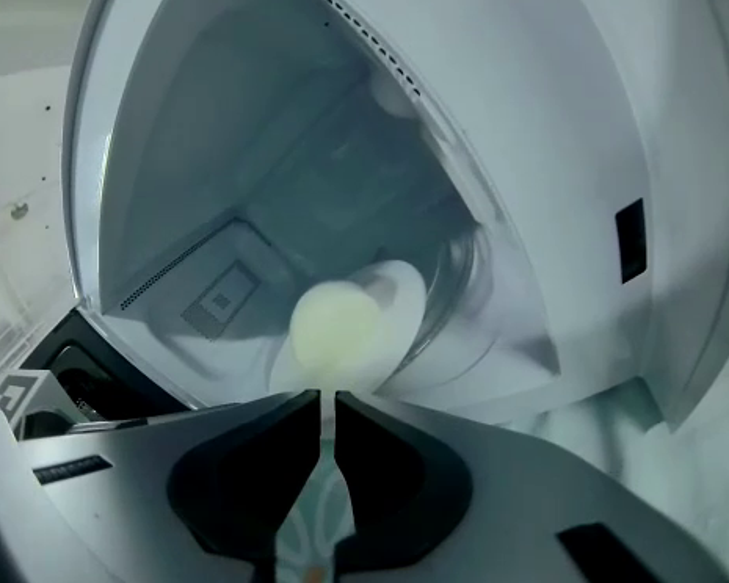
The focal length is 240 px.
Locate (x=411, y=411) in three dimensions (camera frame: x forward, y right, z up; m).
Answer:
(0.088, 0.019, -0.047)

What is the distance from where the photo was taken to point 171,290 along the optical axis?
222 mm

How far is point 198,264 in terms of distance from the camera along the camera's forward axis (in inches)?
10.35

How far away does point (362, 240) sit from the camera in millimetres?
340

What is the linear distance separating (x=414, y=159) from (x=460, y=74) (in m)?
0.267

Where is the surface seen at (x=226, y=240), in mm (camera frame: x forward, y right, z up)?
(310, -204, 75)

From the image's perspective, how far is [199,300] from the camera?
26.2 centimetres

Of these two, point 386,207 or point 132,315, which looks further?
point 386,207

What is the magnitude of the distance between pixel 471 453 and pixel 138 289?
0.291 meters

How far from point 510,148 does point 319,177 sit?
303mm

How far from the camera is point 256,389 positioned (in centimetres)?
23.7

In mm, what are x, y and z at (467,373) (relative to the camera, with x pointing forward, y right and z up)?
(114, 52, -41)

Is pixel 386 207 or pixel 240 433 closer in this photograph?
pixel 240 433

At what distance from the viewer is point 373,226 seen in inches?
12.98

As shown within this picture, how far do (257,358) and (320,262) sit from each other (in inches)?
7.17

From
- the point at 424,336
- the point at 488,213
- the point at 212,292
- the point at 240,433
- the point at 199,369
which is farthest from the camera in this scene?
the point at 212,292

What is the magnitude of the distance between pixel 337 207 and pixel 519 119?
31.1cm

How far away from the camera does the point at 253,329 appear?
11.83 inches

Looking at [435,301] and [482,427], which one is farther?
[435,301]

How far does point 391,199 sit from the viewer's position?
307 millimetres

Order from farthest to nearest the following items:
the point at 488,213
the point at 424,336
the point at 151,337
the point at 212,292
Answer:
the point at 212,292, the point at 151,337, the point at 424,336, the point at 488,213

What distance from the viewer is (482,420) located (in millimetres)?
113

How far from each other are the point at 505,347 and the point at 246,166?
0.980 ft
